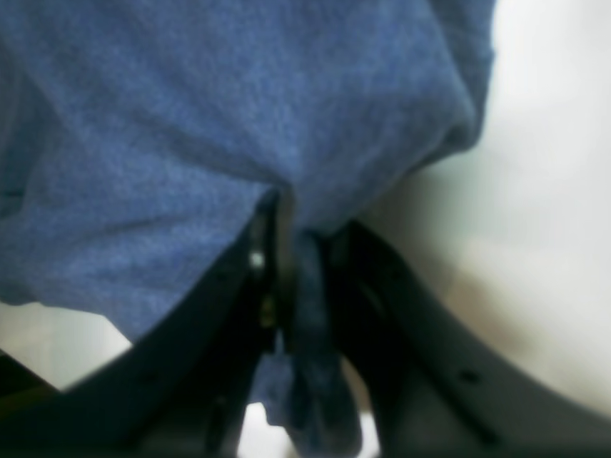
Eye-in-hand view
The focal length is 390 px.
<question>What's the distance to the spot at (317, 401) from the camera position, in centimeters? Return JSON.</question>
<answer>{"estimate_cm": 9.6}</answer>
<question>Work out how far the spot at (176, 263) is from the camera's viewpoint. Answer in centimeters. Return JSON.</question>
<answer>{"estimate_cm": 15.0}</answer>
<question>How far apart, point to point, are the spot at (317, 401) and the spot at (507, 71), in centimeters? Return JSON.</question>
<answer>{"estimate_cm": 9.6}</answer>
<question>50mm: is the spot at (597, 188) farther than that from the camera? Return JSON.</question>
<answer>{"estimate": true}</answer>
